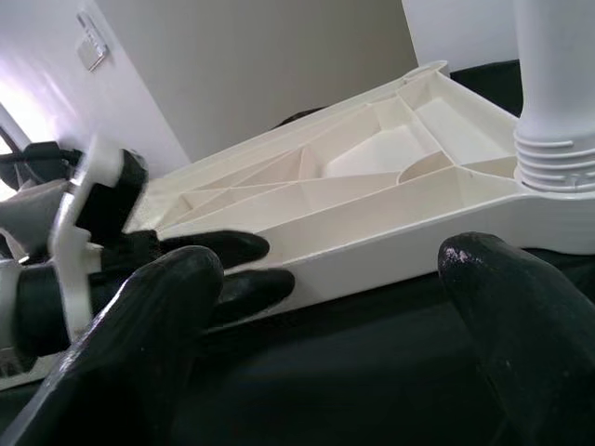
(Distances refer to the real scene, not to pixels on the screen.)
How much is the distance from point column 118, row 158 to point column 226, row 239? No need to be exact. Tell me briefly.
About 9cm.
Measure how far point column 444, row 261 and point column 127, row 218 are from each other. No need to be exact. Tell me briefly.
The distance is about 15cm.
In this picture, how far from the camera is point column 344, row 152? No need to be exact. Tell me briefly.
Close to 39cm.
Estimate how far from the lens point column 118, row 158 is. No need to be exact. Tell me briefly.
17cm, roughly.
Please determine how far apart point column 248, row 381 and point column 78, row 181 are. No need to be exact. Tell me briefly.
My estimate is 12cm.
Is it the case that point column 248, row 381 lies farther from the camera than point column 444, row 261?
yep
